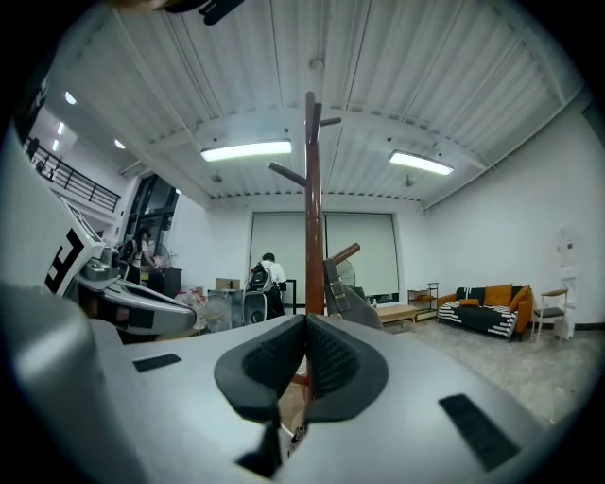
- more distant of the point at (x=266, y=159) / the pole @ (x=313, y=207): the point at (x=266, y=159)
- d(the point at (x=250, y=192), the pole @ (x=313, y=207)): 16.3 feet
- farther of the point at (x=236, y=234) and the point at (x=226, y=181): the point at (x=236, y=234)
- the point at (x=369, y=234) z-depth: 16.2 feet
